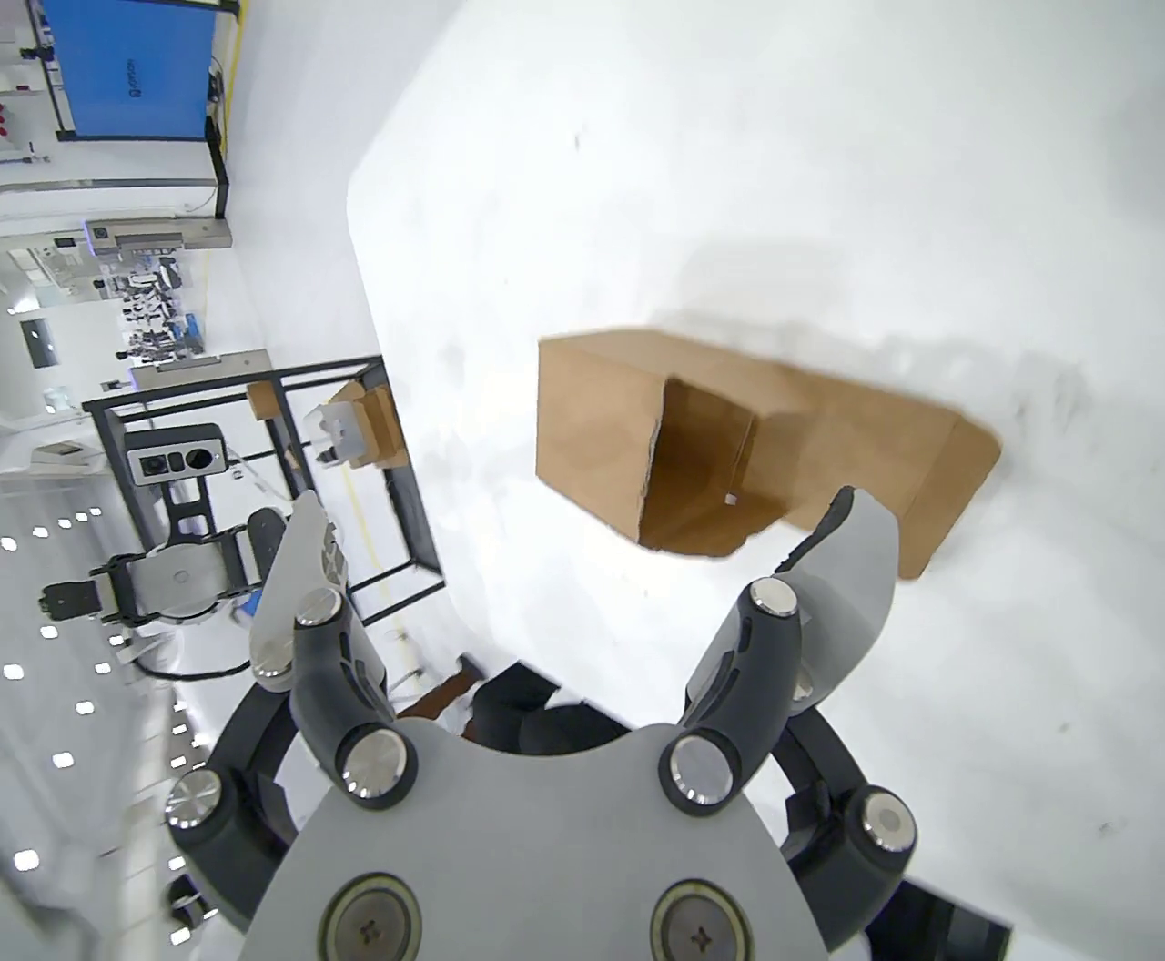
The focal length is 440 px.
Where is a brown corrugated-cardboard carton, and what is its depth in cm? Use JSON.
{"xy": [689, 445], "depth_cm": 25.6}
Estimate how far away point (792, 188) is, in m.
0.19
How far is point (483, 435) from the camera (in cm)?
46.4
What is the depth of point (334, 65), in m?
1.80
